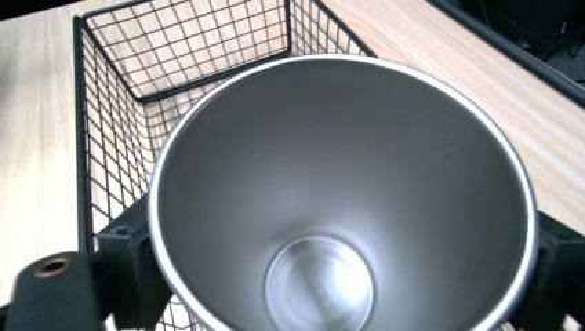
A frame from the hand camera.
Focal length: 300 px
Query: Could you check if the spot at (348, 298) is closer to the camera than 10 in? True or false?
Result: true
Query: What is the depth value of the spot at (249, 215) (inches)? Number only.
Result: 4
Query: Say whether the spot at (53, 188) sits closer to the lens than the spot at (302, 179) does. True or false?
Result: false
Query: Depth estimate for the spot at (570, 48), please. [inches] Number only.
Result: 48
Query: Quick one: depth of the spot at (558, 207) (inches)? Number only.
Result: 7
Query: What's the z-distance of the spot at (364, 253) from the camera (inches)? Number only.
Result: 5
